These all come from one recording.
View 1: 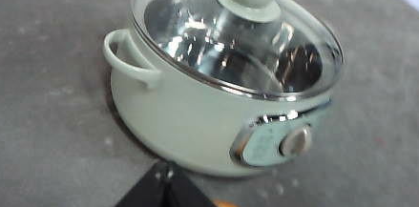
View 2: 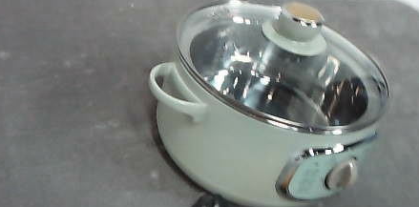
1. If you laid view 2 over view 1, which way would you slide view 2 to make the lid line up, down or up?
Up.
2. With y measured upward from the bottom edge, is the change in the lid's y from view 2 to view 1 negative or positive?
Positive.
